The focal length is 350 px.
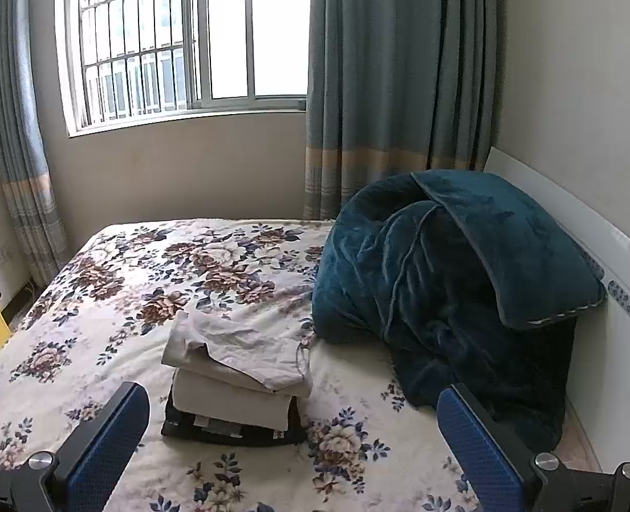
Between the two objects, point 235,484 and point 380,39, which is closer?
point 235,484

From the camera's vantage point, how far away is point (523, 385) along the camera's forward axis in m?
0.708

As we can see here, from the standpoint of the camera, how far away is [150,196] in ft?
5.740

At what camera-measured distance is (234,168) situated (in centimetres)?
169.1

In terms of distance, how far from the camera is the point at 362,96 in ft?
4.669

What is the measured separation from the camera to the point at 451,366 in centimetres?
76.2

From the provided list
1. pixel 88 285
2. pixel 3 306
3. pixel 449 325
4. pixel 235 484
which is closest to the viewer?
pixel 235 484

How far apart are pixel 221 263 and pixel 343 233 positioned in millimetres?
469

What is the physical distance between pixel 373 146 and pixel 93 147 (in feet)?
4.875

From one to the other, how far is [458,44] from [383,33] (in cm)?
33.3

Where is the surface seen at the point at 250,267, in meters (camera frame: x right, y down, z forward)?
(-0.234, 0.039, 1.248)

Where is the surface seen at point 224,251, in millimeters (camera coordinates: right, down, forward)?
(-353, -21, 1337)

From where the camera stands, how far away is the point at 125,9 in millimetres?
1385

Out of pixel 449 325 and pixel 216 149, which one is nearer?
pixel 449 325

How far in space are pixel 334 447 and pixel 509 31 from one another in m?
1.689

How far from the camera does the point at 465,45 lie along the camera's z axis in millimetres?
1233

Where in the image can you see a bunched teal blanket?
(448,298)

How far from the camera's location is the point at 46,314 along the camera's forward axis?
38.20 inches
